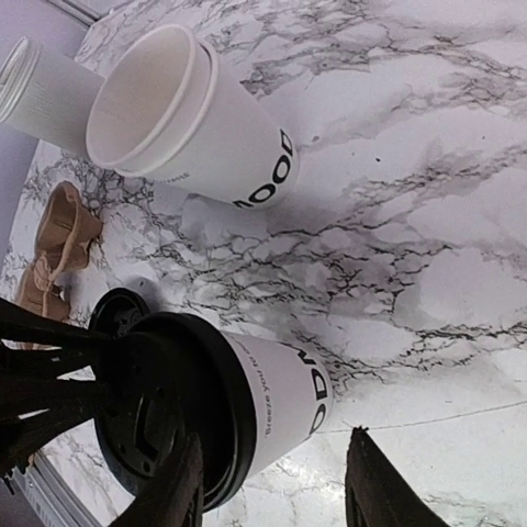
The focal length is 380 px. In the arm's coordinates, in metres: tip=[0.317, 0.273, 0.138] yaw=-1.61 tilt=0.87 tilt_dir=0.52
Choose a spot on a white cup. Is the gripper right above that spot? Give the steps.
White cup: pixel (172, 120)
Where the gripper would land: (393, 397)
Gap right in the image ≈ -0.055 m
Gap up in the image ≈ 0.128 m
Image right, in the arm's axes = (cos(yaw), sin(yaw)) = (cos(-1.61), sin(-1.61)) = (-0.039, -0.999)
Image up, in the arm's axes = (-sin(yaw), cos(yaw)) = (0.999, -0.039)
Move = gap right · image right + gap up · image up = -0.055 · (-0.039, -0.999) + 0.128 · (0.999, -0.039) = (0.130, 0.050) m
New position = tip + move = (0.317, 0.273) + (0.130, 0.050) = (0.447, 0.323) m
Distance to move = √(0.130² + 0.050²) = 0.139 m
Lined up (within 0.02 m)? 0.139 ≥ 0.02, so no
